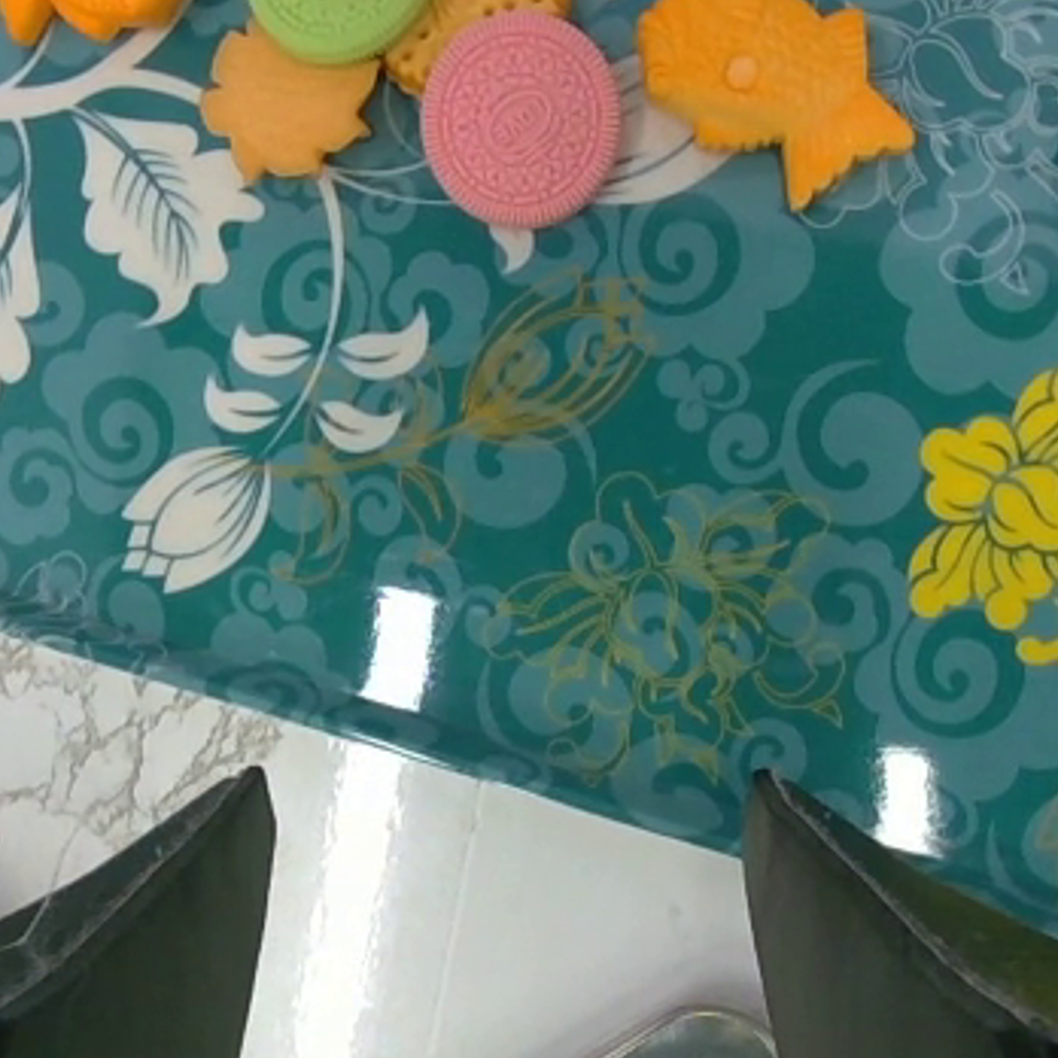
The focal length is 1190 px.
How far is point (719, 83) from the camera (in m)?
0.251
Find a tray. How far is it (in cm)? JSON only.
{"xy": [588, 512], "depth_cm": 27.2}
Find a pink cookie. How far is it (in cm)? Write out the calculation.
Pixel: (518, 107)
Opposite edges: (424, 120), (621, 120)
Span in pixels = 621 - 424 = 197 px
True span ~ 4.3 cm
Distance = focal length * true span / span in pixels = 1190 * 4.3 / 197 = 26.0 cm
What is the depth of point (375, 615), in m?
0.283
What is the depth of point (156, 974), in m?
0.104
